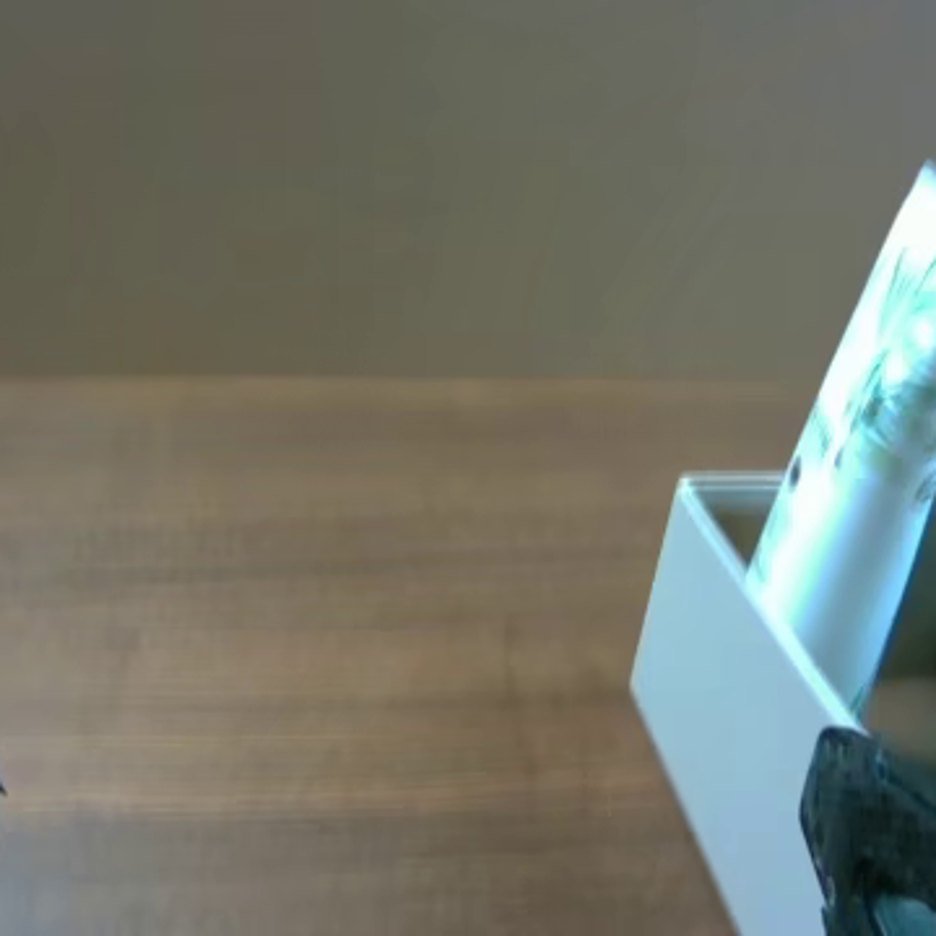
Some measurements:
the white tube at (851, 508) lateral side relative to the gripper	right
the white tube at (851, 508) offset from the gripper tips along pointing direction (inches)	5.1
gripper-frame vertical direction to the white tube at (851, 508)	down
